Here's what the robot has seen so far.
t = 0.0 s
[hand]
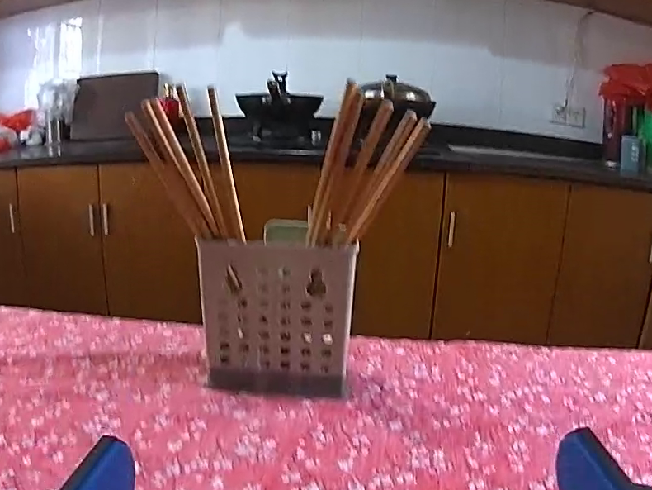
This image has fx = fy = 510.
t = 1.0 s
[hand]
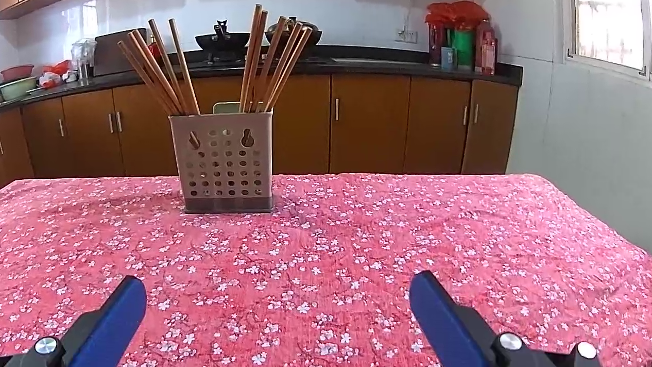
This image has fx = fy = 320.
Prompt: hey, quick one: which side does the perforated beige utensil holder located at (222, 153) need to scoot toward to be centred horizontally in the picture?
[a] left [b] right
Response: [b]

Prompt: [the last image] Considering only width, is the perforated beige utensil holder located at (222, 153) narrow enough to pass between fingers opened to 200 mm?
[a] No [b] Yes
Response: [b]

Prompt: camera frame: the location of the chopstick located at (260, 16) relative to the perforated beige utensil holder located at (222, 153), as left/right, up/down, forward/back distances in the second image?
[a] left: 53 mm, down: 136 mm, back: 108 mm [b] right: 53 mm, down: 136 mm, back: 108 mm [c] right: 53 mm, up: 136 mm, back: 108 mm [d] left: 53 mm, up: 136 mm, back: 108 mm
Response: [c]

